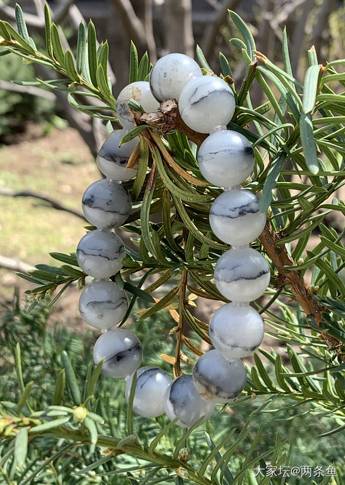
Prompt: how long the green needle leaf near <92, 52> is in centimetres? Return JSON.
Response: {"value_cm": 1.7}

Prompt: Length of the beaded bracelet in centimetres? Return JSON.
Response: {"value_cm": 8.3}

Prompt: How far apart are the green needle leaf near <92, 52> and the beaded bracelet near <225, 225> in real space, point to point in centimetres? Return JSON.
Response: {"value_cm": 6.3}

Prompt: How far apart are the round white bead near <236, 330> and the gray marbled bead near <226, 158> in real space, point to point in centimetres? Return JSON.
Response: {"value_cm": 3.8}

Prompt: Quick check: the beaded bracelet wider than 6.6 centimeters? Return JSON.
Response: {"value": false}

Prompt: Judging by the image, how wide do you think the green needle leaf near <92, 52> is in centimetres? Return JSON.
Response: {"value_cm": 0.2}

